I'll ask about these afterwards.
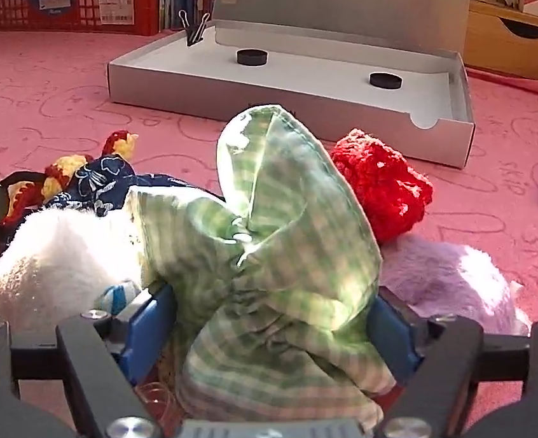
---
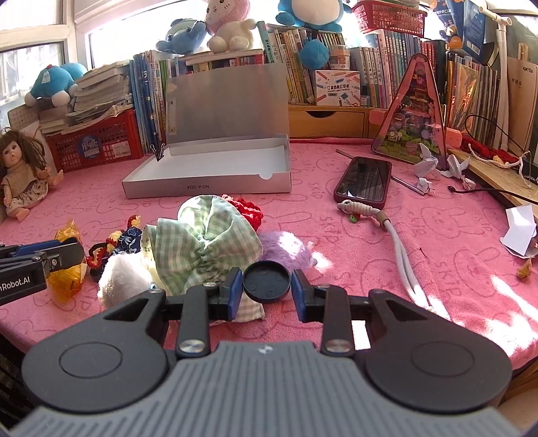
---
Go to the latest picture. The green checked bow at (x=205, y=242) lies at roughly 0.191 metres from the camera.
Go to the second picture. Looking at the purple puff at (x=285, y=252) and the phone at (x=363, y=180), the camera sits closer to the purple puff.
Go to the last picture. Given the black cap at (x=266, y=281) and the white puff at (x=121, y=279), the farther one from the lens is the white puff.
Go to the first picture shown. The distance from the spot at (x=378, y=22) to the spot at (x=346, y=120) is 0.262 metres.
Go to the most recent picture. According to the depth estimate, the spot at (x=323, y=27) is 0.541 metres from the camera.
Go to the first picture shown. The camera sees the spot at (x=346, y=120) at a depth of 0.331 metres.
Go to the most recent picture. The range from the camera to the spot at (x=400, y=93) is 0.422 metres.
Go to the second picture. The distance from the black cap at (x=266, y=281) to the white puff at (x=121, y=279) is 0.126 metres.
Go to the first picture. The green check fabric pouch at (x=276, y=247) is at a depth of 0.114 metres.
